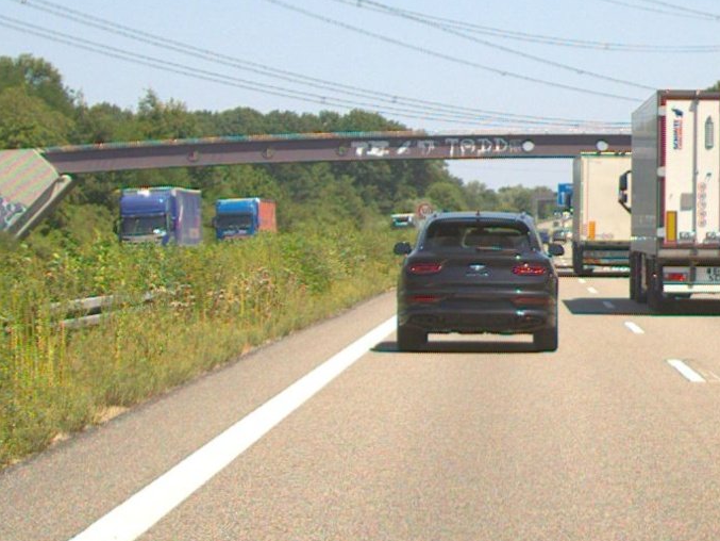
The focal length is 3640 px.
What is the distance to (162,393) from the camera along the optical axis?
3121 cm

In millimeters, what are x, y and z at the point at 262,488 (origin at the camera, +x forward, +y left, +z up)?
(20819, 557, -1234)

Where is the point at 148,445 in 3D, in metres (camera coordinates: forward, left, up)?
(25.23, 1.46, -1.20)

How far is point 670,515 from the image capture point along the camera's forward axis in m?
19.2

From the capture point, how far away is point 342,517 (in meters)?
19.1

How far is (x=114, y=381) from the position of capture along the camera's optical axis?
29.7m

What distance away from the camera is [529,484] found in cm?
2158

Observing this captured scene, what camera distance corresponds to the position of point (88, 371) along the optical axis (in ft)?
95.7

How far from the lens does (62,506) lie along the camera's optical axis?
1974cm

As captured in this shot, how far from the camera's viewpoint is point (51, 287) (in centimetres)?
3255

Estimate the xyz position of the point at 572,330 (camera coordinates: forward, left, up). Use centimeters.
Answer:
(4360, -254, -71)

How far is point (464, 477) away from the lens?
863 inches

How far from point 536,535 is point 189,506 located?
2.52m
